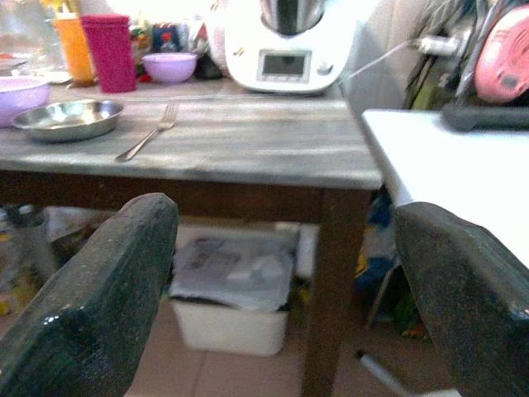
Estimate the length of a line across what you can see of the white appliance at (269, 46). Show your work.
True size ≈ 28.1 cm
Opposite edges: (225, 46), (350, 46)
Size in pixels = 350 − 225 = 125 px
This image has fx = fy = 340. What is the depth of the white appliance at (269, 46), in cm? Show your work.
Distance = focal length × true size / size in pixels = 340 × 28.1 / 125 = 76.4 cm
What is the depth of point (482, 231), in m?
0.075
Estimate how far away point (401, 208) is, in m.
0.099
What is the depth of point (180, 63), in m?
0.835
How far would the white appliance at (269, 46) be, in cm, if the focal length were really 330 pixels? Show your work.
Distance = focal length × true size / size in pixels = 330 × 28.1 / 125 = 74.2 cm
